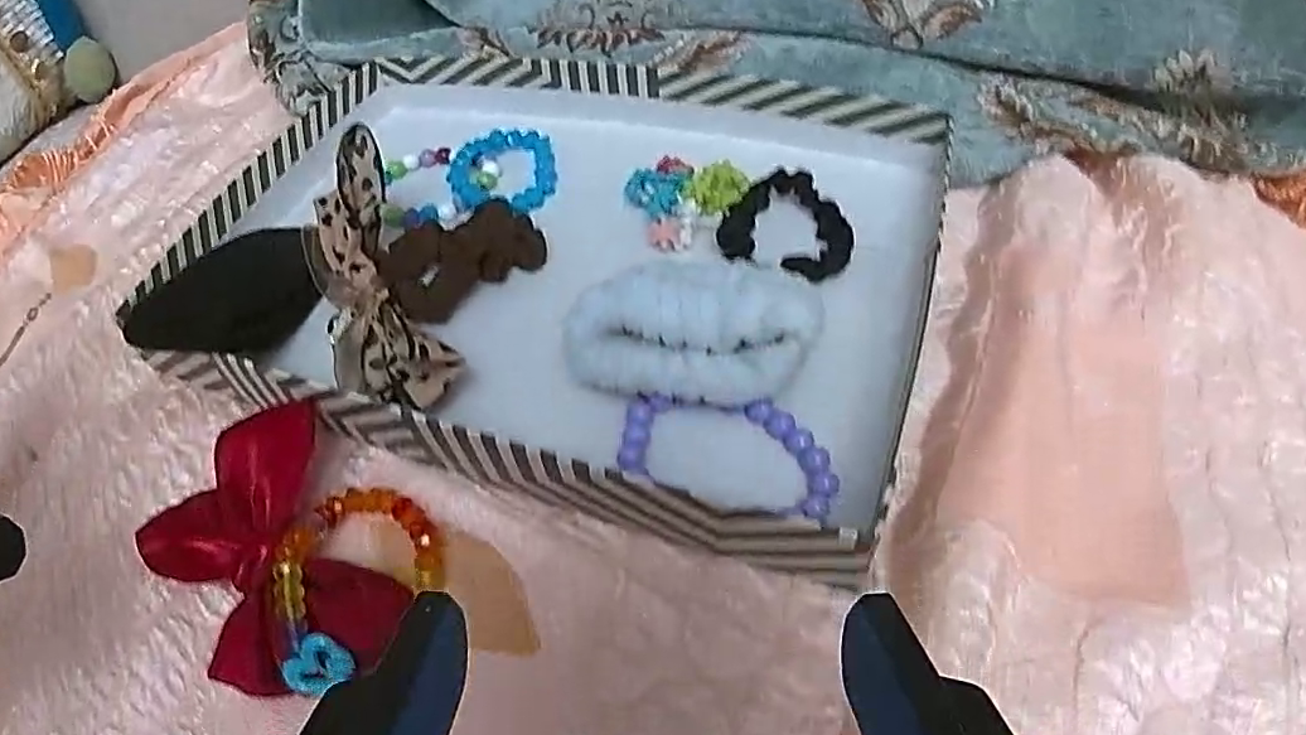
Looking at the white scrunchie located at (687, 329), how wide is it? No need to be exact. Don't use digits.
two inches
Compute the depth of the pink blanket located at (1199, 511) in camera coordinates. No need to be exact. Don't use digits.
nine inches
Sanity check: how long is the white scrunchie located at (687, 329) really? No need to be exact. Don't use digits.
three inches
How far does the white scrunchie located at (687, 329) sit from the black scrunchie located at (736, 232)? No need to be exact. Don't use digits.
three inches
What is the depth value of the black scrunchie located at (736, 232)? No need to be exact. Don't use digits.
twelve inches
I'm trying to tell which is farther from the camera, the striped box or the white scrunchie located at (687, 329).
the white scrunchie
